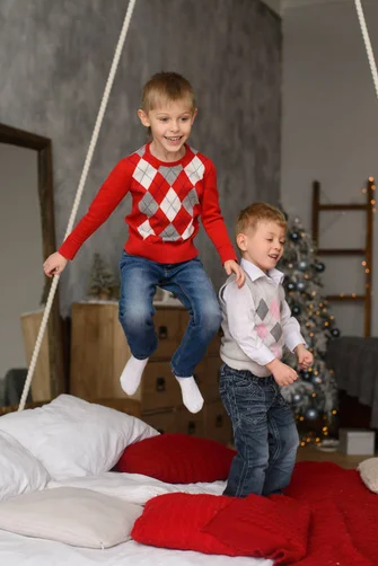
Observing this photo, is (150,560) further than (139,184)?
No

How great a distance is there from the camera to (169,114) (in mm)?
2679

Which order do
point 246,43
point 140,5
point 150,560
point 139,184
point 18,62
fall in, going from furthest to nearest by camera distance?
1. point 246,43
2. point 140,5
3. point 18,62
4. point 139,184
5. point 150,560

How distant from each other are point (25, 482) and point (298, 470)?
122 centimetres

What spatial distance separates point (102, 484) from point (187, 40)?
4502 millimetres

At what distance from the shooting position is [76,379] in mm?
5102

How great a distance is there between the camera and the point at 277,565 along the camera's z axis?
2.34 metres

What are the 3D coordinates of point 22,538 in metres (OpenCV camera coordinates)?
(-0.50, 0.76, 2.62)

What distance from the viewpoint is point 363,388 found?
22.9 ft

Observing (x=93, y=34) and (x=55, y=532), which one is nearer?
(x=55, y=532)

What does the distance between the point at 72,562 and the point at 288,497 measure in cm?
96

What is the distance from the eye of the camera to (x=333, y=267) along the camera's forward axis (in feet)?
27.6

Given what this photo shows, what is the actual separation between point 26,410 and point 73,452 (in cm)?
32

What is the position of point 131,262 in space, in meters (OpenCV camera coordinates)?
(-0.19, -0.07, 2.91)

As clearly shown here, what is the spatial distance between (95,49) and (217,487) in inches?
125

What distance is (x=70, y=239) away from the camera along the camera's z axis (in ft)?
9.59

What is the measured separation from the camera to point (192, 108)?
2723 millimetres

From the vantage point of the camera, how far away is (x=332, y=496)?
323cm

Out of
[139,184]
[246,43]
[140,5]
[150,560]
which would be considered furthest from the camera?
[246,43]

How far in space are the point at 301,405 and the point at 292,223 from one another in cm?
148

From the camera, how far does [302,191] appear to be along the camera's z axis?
8626mm

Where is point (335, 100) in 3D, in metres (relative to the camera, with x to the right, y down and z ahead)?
(1.42, -1.77, 8.50)

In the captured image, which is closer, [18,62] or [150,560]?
[150,560]
